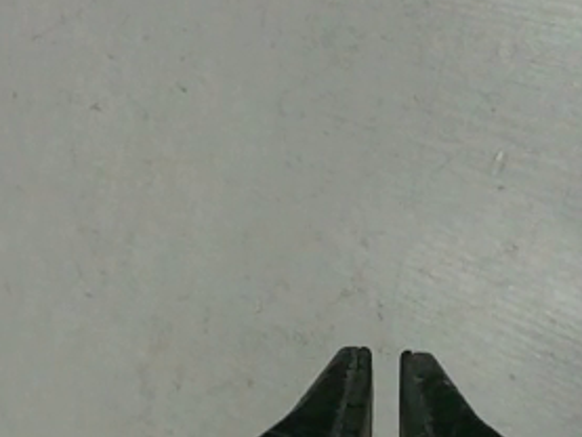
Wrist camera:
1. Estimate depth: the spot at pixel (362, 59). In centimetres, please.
About 23 cm
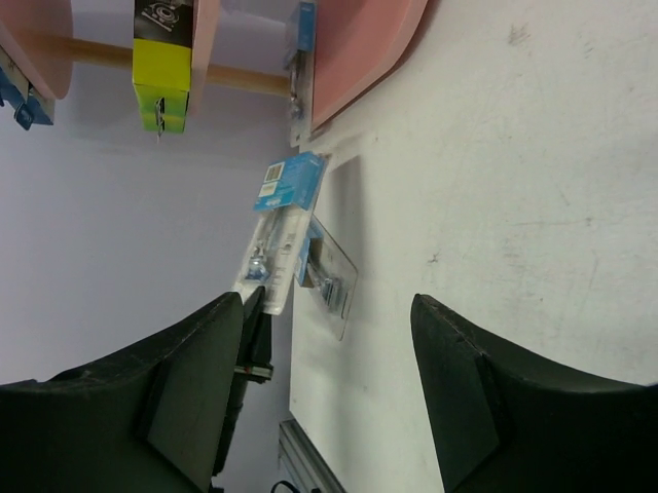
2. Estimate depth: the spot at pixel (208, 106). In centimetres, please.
About 70 cm
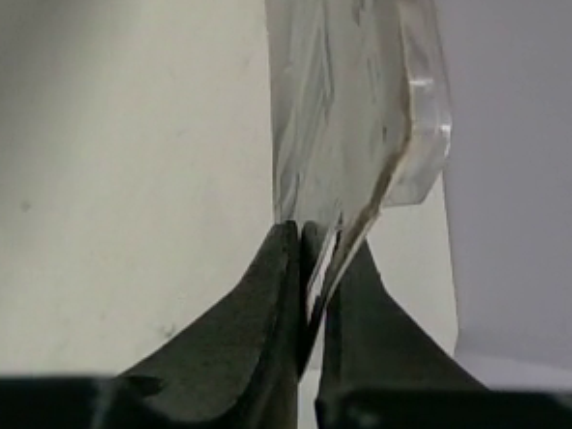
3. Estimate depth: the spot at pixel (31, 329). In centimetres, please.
About 24 cm
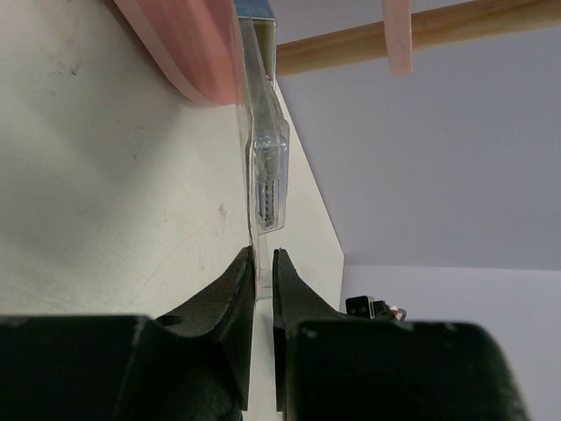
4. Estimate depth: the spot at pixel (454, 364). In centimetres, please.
About 3 cm
